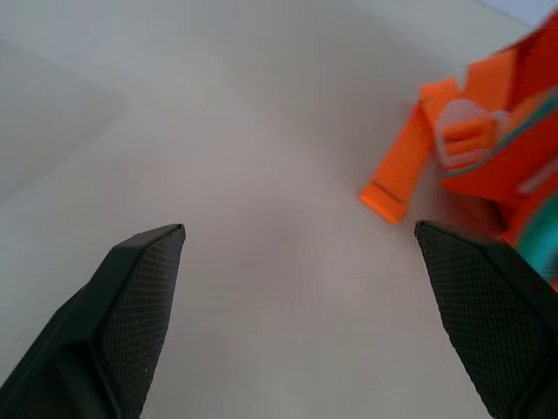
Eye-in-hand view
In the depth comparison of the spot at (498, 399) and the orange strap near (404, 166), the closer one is the spot at (498, 399).
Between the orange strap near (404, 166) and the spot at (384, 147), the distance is 1.7 centimeters.
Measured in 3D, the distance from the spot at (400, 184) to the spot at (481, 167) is 4.7 centimeters.
